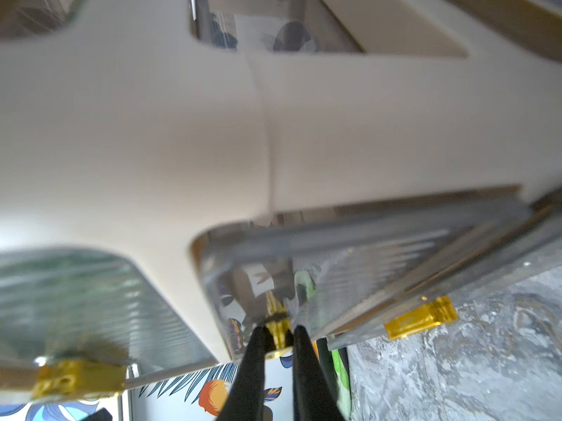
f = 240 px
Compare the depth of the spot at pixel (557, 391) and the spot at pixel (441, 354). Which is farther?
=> Of the two, the spot at pixel (557, 391) and the spot at pixel (441, 354), the farther is the spot at pixel (441, 354).
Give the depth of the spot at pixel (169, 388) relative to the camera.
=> From the look of it, the spot at pixel (169, 388) is 51.7 cm from the camera.
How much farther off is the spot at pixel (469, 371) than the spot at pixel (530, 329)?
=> The depth gap between the spot at pixel (530, 329) and the farther spot at pixel (469, 371) is 3.6 cm.
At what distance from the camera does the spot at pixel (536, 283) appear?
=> The z-distance from the camera to the spot at pixel (536, 283) is 11.8 cm.
